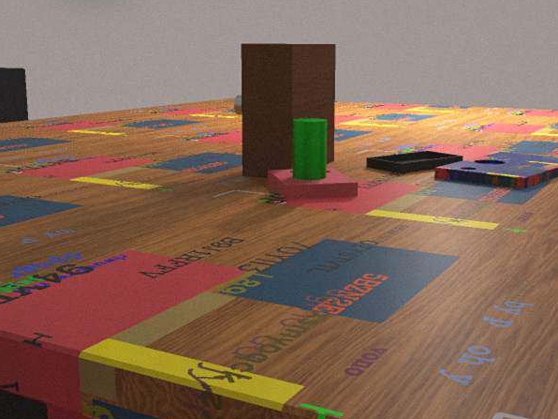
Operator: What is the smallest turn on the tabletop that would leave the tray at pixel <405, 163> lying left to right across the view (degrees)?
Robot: Around 37 deg.
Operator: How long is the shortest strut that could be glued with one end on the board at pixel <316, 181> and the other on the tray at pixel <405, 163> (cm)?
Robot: Around 8.0 centimetres.
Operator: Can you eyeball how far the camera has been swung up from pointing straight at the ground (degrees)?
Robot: Around 78 deg.
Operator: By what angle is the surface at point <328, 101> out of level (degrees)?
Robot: Around 90 deg.
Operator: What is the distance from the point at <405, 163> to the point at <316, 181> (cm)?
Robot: Around 15.1 centimetres.
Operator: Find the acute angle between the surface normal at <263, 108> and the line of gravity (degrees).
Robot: Around 90 deg.
